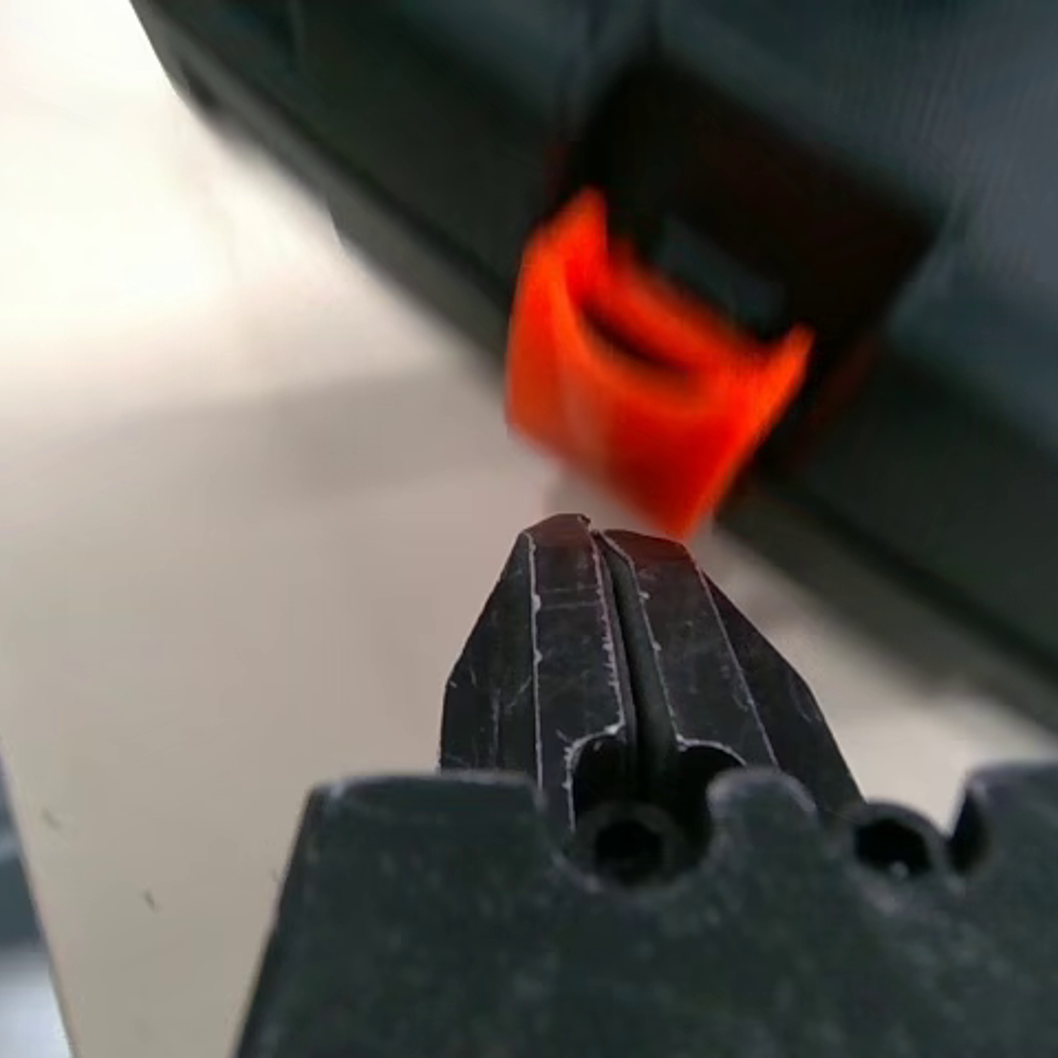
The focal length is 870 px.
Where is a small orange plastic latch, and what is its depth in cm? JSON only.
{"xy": [633, 380], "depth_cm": 8.5}
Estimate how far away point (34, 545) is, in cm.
12.4
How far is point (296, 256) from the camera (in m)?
0.14
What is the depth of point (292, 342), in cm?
13.8
